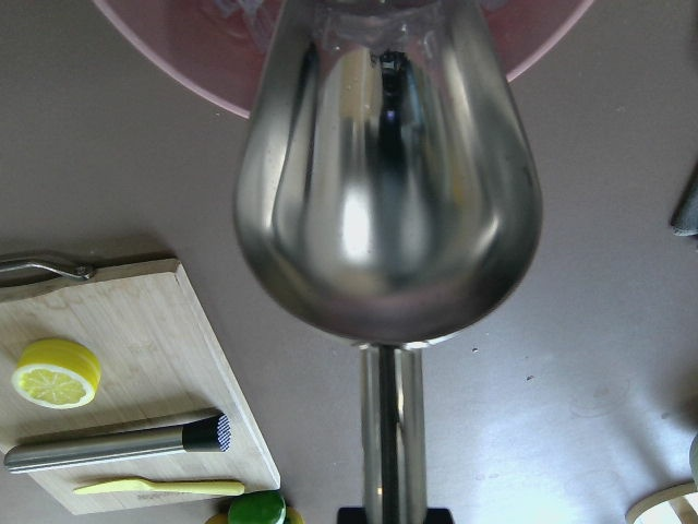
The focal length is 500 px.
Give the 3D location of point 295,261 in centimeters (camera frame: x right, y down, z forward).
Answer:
(-1.4, 0.0, 12.8)

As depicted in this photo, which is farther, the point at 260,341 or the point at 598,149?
the point at 260,341

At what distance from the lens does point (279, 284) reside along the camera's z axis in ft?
0.441

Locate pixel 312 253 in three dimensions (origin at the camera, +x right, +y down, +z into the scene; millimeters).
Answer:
(-9, -2, 125)

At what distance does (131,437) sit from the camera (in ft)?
1.474

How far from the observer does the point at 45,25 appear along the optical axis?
0.259m

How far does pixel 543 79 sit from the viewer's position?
0.297 meters

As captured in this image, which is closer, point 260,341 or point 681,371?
point 260,341

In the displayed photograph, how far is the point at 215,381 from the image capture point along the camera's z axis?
1.411 ft

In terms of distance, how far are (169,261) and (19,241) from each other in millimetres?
101

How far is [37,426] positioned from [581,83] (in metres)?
0.513

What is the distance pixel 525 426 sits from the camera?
54.0 centimetres

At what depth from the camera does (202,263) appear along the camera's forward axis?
367mm

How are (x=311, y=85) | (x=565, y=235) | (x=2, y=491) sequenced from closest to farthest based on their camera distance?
(x=311, y=85) < (x=565, y=235) < (x=2, y=491)

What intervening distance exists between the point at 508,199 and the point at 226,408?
0.393 m

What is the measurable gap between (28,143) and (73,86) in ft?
0.164

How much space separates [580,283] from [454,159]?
331mm

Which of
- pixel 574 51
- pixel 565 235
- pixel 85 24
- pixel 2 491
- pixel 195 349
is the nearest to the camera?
pixel 85 24

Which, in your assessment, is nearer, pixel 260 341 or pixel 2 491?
pixel 260 341

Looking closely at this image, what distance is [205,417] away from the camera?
46.1 cm

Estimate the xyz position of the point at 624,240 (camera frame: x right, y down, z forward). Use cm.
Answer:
(20.7, -1.5, 38.1)

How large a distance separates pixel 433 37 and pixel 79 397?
39.8 cm

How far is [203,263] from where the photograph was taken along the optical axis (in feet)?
1.205
